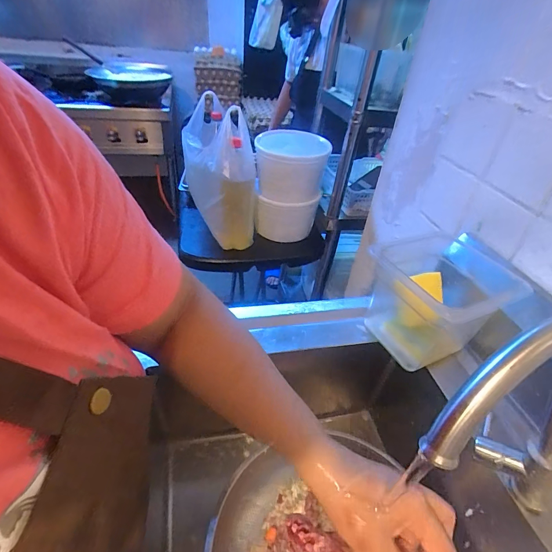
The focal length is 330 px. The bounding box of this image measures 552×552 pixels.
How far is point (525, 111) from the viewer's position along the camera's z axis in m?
0.46

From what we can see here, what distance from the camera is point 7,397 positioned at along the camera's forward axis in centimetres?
16.1

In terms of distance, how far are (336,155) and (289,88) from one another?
763mm

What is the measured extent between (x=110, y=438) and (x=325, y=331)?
366 millimetres

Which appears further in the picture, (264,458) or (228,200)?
(228,200)

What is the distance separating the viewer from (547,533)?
0.34 meters

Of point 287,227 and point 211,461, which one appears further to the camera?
point 287,227

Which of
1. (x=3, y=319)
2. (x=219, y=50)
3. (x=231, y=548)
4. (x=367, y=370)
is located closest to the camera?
(x=3, y=319)

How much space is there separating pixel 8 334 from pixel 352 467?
0.27 meters

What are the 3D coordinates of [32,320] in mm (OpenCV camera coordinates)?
(-125, 23, 171)

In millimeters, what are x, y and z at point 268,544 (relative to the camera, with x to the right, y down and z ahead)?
(-10, 381, 472)

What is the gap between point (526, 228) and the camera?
0.46 m

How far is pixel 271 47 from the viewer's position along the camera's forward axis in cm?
177.2

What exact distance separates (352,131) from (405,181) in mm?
298

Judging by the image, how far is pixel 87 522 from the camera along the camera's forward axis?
201 millimetres

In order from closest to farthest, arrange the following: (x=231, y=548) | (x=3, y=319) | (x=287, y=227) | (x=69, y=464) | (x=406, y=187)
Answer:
1. (x=3, y=319)
2. (x=69, y=464)
3. (x=231, y=548)
4. (x=406, y=187)
5. (x=287, y=227)

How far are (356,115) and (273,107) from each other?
1183mm

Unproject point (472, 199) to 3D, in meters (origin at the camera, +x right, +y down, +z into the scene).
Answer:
(0.323, -0.126, 0.546)

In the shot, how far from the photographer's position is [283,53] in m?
1.64

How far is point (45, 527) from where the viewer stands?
0.589ft

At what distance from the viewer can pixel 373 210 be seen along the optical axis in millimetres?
888

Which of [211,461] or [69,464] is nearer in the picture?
[69,464]

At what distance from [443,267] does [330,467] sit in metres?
0.38
